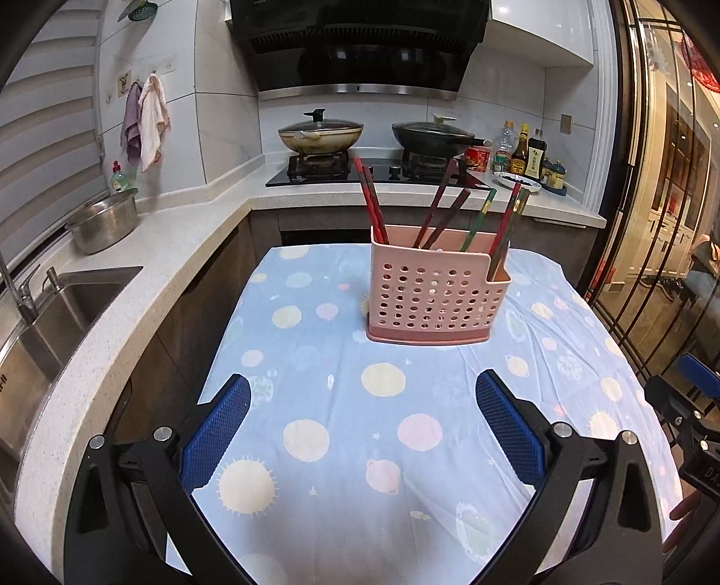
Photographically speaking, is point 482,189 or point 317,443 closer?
point 317,443

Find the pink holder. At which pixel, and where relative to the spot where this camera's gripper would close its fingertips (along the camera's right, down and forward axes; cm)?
(434, 293), offset (8.9, -3.4, 19.5)

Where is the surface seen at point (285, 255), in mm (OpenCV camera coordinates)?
(-154, -76, 556)

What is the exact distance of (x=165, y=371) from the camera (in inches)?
14.96

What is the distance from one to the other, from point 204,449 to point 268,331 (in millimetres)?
331

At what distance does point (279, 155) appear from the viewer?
1190 mm

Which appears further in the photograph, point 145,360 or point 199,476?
point 145,360

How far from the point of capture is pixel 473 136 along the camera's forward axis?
0.863m

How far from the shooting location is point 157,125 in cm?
54.3

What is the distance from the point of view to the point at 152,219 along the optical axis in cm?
66.0

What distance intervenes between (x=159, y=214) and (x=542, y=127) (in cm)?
177.2

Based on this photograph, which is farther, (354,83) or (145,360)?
(354,83)

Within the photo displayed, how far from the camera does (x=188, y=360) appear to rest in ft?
1.502

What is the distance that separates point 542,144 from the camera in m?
0.870

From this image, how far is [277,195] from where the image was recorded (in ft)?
2.427

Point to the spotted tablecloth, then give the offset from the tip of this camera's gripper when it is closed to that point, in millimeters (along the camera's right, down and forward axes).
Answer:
[387,432], offset (29, 116, 138)

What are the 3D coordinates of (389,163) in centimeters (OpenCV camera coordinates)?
(12.0, -54.6, 108.4)

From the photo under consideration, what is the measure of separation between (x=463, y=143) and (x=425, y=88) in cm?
44.5

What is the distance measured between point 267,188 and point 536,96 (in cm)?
140.5

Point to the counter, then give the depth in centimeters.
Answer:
(168, 244), 50.6 centimeters
